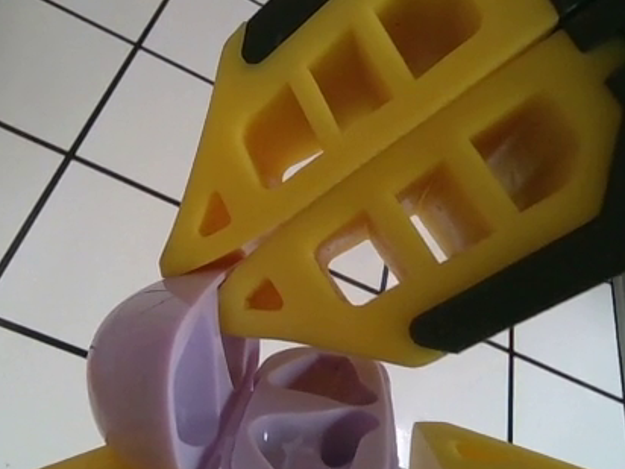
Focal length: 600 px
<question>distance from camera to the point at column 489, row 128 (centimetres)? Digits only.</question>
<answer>7.0</answer>
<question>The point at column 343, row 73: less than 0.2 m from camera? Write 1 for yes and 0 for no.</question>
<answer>1</answer>
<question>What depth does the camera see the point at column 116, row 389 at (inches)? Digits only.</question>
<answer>2.5</answer>
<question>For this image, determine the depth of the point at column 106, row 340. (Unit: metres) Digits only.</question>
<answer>0.067</answer>
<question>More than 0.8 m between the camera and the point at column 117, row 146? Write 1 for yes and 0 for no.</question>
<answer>0</answer>
